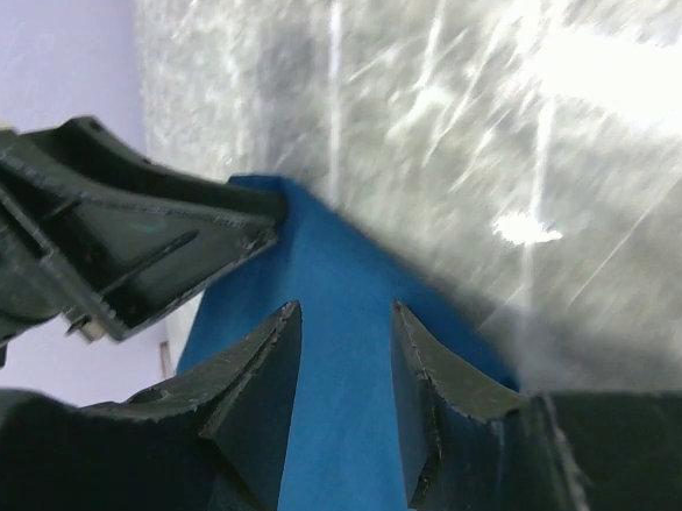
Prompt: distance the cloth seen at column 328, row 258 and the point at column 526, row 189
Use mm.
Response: 102 mm

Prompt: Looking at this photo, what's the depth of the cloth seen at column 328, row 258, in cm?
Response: 20.8 cm

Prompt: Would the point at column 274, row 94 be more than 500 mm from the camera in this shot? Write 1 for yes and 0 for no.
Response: 0

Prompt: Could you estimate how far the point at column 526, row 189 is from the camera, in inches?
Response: 5.0 in

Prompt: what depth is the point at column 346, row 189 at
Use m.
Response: 0.207 m

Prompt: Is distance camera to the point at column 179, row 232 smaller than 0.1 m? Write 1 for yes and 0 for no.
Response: 0

